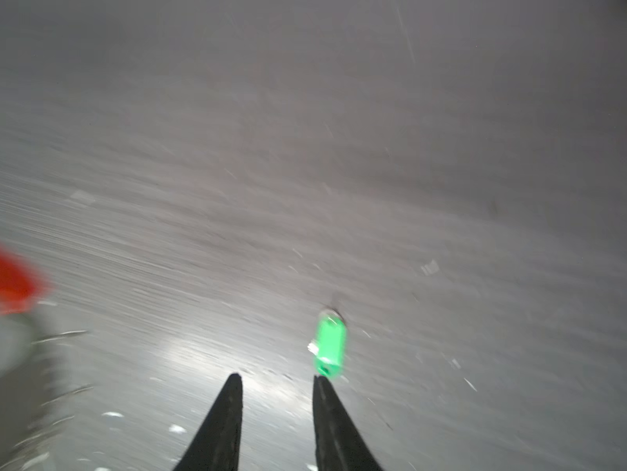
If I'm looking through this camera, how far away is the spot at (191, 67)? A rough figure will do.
24 centimetres.
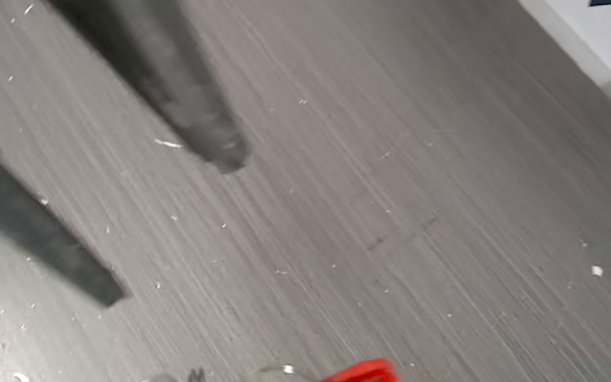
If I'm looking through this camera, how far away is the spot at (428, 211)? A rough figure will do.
43 centimetres.
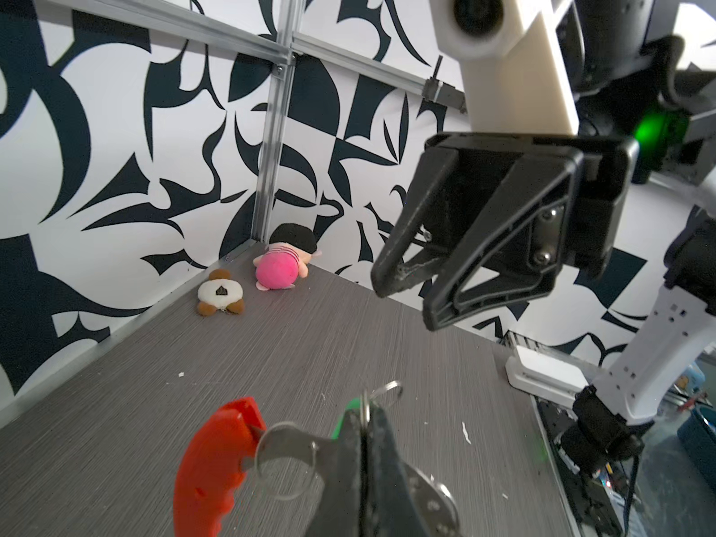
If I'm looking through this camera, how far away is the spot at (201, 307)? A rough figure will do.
55 centimetres.
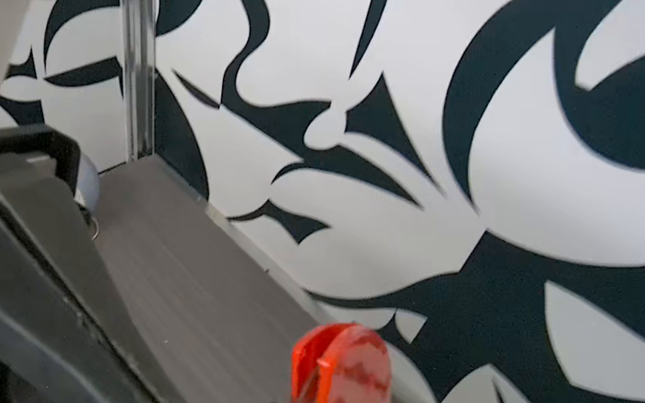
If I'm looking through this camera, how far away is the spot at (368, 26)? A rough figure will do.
49 centimetres.
